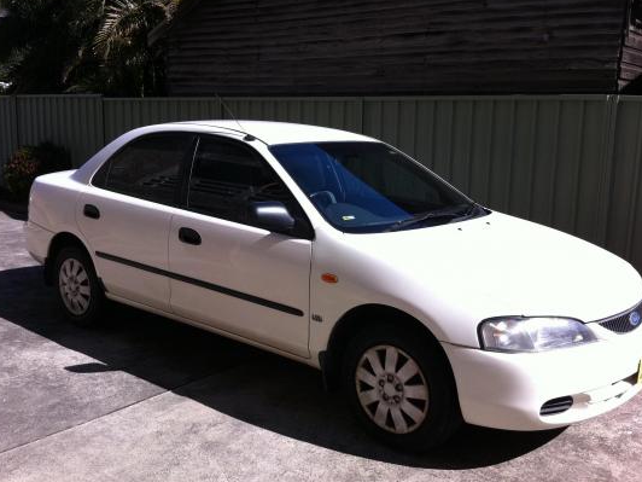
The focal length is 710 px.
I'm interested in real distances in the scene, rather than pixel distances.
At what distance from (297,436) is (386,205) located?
1.47 m

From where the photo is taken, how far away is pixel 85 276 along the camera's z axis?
544 centimetres

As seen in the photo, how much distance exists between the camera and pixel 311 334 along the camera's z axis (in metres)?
3.97

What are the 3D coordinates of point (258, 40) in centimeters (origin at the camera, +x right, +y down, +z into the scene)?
(-100, -322, 1141)

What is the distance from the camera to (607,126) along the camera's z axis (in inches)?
260

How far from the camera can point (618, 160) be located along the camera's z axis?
21.7 ft

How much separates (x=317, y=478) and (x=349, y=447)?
0.37 m

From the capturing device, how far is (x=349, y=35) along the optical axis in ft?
33.6

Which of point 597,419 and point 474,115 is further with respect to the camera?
point 474,115

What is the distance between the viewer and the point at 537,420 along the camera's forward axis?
3.35m

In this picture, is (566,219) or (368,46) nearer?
(566,219)

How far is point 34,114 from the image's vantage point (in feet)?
41.9

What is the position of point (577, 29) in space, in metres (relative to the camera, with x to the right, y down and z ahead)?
(2.92, -2.41, 8.14)

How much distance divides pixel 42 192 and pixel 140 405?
2.32m

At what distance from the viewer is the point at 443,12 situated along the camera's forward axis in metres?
9.20

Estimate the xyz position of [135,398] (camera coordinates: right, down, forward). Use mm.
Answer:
(-1144, 969, 4378)

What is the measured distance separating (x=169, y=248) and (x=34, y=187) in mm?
1897

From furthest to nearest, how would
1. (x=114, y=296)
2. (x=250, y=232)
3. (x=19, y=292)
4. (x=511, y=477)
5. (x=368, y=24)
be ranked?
(x=368, y=24) > (x=19, y=292) > (x=114, y=296) > (x=250, y=232) > (x=511, y=477)

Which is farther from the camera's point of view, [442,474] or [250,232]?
[250,232]

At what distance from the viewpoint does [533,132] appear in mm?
7048

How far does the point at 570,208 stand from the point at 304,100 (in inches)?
139

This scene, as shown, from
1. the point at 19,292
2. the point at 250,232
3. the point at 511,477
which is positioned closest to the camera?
the point at 511,477

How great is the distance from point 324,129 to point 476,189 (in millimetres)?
2930
